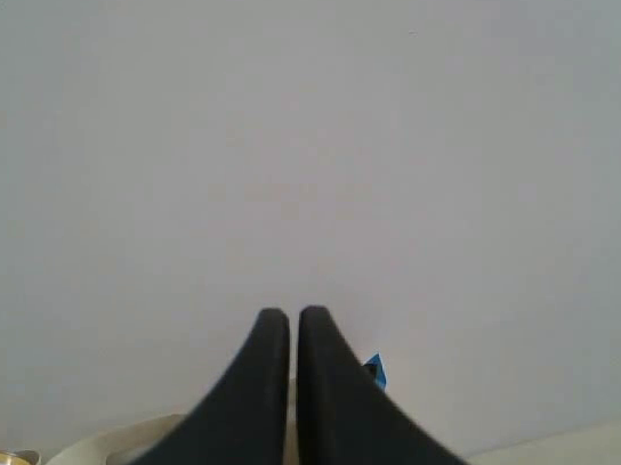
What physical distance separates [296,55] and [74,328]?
1.308 ft

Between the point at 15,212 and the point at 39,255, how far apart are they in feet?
0.179

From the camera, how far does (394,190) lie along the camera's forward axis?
60.1 cm

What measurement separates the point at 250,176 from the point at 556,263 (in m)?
0.349

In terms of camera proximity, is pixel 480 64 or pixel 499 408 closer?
pixel 480 64

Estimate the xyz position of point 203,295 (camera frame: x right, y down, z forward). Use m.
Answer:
(-0.121, 0.072, 0.644)

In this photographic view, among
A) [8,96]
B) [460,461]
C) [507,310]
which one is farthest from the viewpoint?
[507,310]

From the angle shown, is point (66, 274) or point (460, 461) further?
point (66, 274)

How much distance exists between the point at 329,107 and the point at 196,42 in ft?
0.472

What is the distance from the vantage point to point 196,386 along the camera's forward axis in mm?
669

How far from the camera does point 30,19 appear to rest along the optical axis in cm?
51.3

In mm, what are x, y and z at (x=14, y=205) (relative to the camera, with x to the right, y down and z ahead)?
(-326, -30, 615)

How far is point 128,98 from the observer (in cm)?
54.6

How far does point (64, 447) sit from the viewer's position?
68.9 cm

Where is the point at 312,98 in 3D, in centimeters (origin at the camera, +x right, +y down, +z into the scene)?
(0.2, -13.5, 55.7)

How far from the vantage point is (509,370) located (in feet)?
2.201

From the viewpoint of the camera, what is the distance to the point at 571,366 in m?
0.670

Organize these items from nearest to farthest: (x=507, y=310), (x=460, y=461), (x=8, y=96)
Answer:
1. (x=460, y=461)
2. (x=8, y=96)
3. (x=507, y=310)

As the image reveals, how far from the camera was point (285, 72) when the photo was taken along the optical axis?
21.52 inches

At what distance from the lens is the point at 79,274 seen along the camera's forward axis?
636 millimetres

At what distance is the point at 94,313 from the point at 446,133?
0.439 metres

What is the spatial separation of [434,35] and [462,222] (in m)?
0.201
